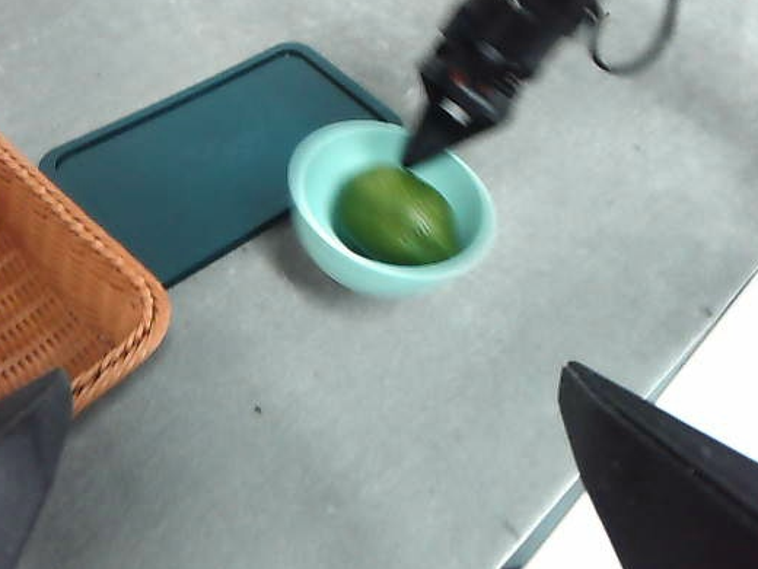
Should a hand pushing the avocado toward the gripper rest on its left side, camera's view? No.
After a vertical flip (top swapped with bottom), which half of the image would the part of the wicker basket at 76,305 be in, left or right? Left.
